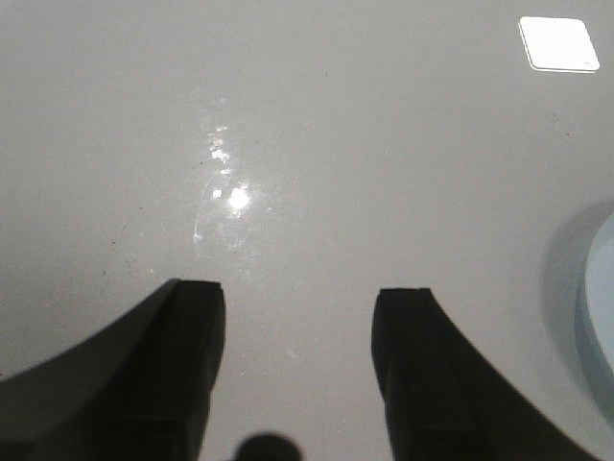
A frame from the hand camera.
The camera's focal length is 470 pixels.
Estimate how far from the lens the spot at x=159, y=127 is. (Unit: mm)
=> Close to 358 millimetres.
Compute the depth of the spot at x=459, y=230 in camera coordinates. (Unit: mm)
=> The depth is 334 millimetres.
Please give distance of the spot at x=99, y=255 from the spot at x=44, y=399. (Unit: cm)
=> roughly 25.6 centimetres
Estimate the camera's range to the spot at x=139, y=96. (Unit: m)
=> About 0.371 metres.
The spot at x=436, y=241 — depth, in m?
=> 0.328 metres or so.
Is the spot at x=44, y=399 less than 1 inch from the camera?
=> nope
